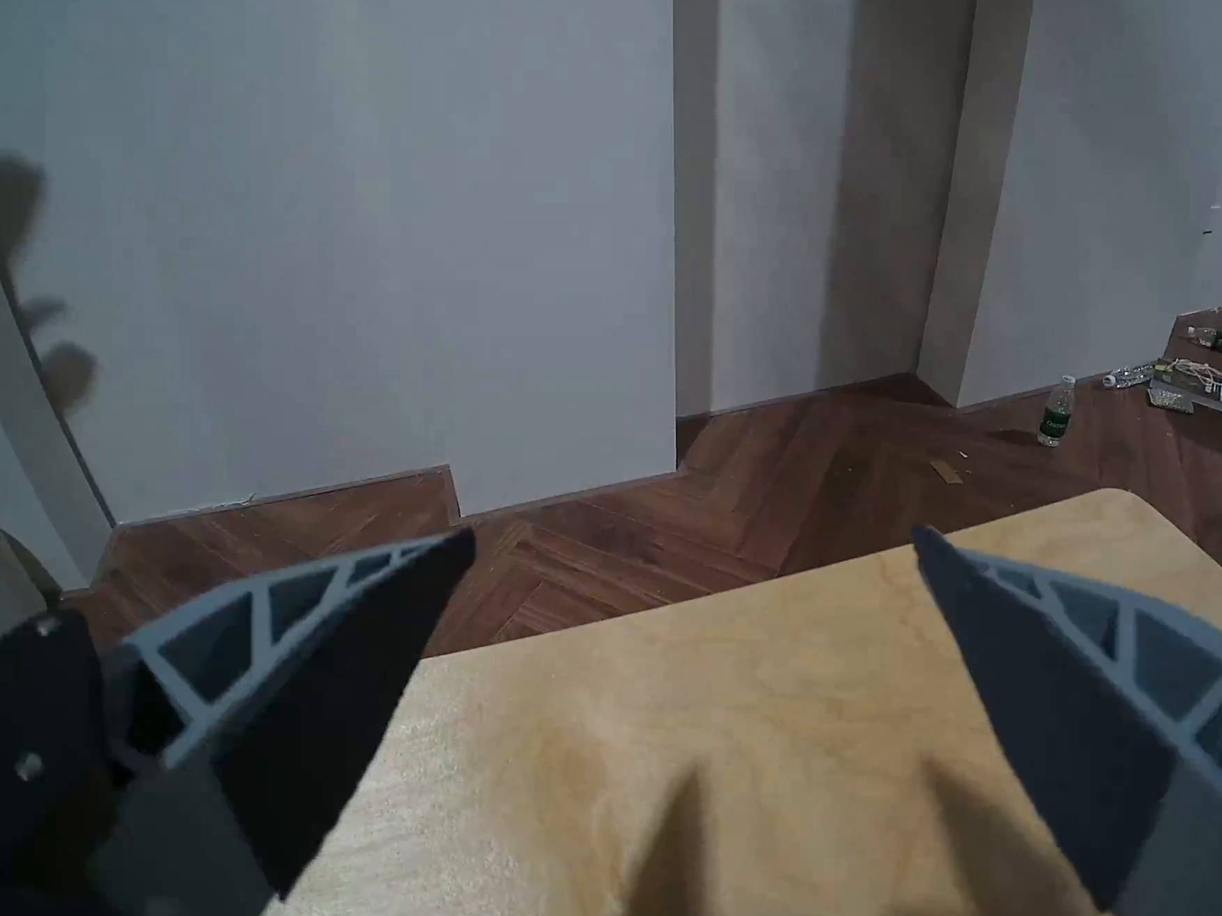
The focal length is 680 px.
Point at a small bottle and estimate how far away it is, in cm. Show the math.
Location: (1056, 418)
Opposite edges: (1047, 445), (1070, 376)
Apparent size = √((1070 − 1047)² + (445 − 376)²) = 73 px
Actual size ≈ 18.2 cm
Depth = focal length × actual size / apparent size = 680 × 18.2 / 73 = 169.5 cm
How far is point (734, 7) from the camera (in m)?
1.309
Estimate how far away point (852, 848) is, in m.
0.217
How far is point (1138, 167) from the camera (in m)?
1.620
